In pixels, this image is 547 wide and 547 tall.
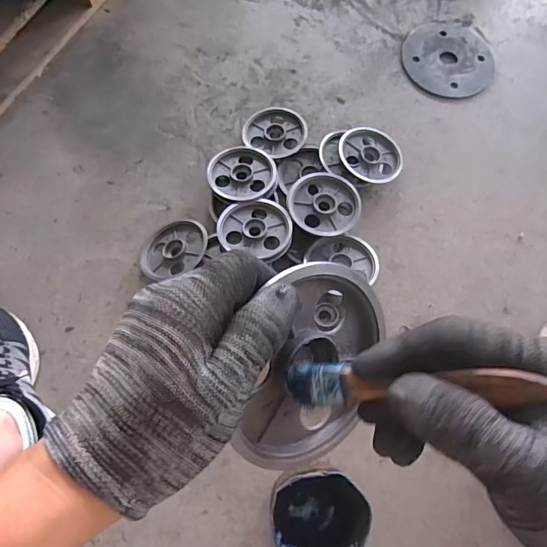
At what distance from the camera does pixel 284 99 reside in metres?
0.881

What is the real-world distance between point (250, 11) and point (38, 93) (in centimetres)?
48.7

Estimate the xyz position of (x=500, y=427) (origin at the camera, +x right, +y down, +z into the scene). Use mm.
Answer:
(88, 59, 165)

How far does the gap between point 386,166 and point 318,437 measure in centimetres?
65.1

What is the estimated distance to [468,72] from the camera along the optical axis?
2.997 ft

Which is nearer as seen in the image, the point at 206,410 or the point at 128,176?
the point at 206,410

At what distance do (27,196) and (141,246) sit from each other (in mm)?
245

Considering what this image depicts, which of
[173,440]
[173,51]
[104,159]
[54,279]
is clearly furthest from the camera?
[173,51]

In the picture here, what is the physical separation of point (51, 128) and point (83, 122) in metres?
0.064

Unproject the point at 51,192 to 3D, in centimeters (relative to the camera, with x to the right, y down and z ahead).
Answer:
(-41.6, -15.1, 80.0)

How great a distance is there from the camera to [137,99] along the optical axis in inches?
34.21

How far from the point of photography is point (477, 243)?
0.791m

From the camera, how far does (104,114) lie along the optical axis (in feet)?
2.802

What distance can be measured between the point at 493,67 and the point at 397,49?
21.0cm

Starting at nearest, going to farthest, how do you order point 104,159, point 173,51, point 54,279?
point 54,279 < point 104,159 < point 173,51

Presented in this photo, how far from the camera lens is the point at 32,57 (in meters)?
0.873

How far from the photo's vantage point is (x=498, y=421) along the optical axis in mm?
167

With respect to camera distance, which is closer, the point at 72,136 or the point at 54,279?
the point at 54,279

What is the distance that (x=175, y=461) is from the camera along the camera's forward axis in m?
0.179

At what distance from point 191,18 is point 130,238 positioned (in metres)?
0.531

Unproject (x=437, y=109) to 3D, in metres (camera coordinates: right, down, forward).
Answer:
(0.338, -0.338, 0.883)

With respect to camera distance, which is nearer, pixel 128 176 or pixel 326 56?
pixel 128 176

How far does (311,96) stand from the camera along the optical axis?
88.8 cm
